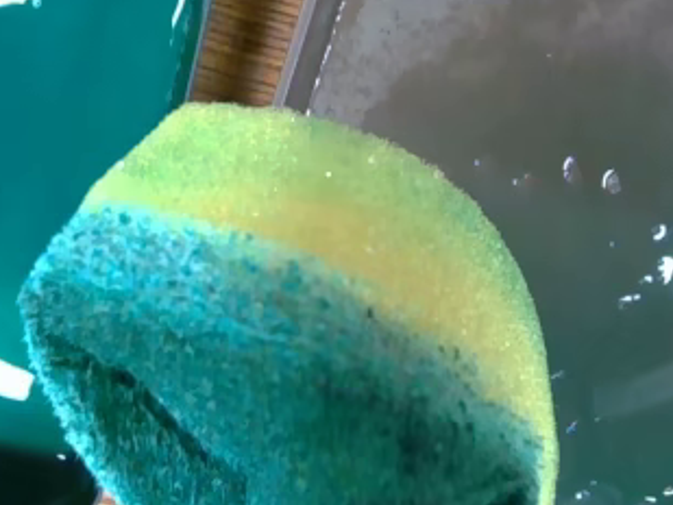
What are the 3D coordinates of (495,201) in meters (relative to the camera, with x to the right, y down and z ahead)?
(0.056, -0.018, 0.253)

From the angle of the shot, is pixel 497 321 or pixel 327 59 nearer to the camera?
pixel 497 321

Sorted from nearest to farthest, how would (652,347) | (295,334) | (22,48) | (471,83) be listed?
(295,334)
(22,48)
(471,83)
(652,347)

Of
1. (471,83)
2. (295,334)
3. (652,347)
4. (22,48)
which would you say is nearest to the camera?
(295,334)

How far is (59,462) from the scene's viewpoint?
0.261 m

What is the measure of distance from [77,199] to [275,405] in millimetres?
185

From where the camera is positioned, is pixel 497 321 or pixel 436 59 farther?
pixel 436 59

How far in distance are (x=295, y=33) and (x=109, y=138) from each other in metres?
0.070

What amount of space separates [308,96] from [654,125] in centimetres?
12.1

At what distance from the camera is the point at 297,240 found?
7.3 cm

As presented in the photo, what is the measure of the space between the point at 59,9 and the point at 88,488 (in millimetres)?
159

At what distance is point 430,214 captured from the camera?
87 millimetres

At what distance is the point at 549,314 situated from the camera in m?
0.270

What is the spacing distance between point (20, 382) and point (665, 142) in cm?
24.6

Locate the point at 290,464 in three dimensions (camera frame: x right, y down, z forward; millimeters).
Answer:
(-5, 21, 72)

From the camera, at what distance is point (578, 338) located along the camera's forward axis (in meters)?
0.274

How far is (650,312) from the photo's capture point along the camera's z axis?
0.274 meters

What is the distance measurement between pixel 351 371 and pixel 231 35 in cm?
17.9

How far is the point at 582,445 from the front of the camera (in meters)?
0.291

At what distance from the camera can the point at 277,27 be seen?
8.91 inches

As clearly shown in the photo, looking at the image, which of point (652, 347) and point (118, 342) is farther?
point (652, 347)

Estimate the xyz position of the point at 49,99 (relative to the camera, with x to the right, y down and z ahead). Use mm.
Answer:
(-93, -50, 223)

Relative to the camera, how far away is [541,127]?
9.66 inches
